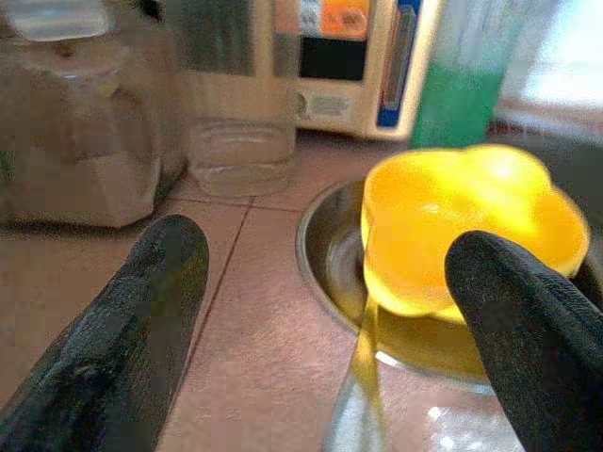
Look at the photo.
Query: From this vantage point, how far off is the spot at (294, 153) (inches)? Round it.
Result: 13 inches
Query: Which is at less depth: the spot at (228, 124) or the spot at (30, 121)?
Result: the spot at (30, 121)
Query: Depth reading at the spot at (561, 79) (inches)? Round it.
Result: 17 inches
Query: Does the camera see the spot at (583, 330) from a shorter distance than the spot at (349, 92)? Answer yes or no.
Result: yes
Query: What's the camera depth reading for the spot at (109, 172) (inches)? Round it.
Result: 8 inches
